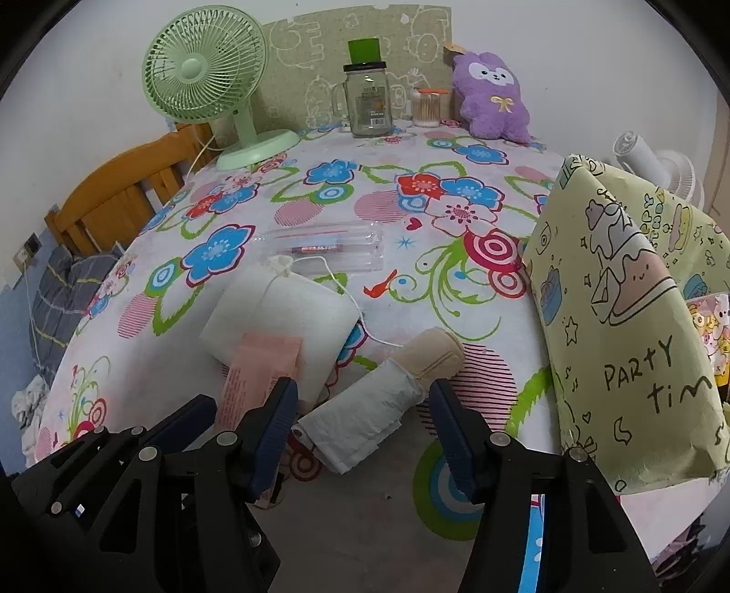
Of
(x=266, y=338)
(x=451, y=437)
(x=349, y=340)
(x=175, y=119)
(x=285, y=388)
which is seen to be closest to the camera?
(x=451, y=437)

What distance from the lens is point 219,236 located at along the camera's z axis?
267mm

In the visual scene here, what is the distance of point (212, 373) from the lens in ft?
0.53

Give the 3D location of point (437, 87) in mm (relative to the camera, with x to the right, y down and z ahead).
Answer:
(155, -469, 431)

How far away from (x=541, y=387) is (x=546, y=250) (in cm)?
7.9

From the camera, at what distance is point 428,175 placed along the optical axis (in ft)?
0.97

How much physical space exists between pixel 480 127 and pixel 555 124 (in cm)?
29.5

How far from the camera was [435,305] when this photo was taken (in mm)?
175

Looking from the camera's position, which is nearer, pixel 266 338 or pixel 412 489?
pixel 412 489

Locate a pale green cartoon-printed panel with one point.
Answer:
(315,41)

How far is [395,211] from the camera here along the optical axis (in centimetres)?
24.7

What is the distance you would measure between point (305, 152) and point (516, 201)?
0.33m

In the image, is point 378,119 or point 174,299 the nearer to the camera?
point 174,299

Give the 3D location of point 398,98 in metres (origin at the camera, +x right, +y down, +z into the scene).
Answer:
(0.074, -0.448, 0.459)

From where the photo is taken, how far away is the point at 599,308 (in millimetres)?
84

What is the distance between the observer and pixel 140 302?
21.9cm

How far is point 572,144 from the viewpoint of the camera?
1.513ft

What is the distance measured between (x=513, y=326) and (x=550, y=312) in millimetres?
30
